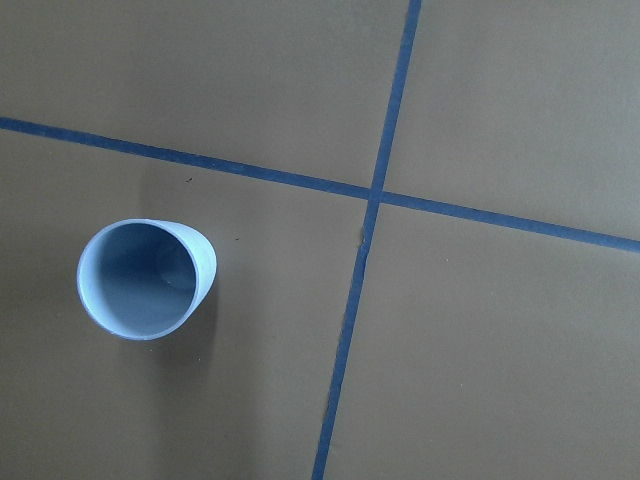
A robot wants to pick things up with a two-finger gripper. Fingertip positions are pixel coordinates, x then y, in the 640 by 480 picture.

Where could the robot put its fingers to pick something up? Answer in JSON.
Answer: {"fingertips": [[128, 214], [179, 332]]}

